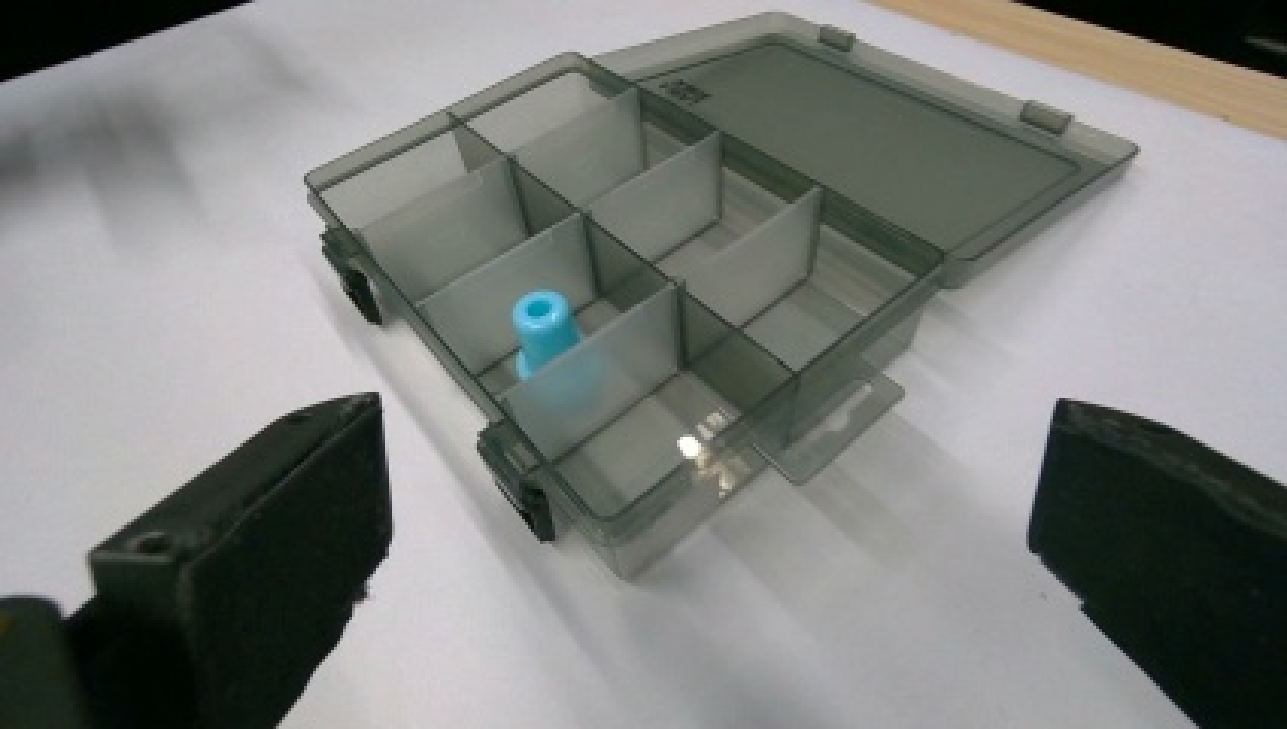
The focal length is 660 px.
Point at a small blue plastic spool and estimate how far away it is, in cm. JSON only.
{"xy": [541, 317], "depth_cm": 20.6}
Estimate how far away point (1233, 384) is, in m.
0.201
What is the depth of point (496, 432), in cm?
17.8
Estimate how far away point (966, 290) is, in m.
0.239
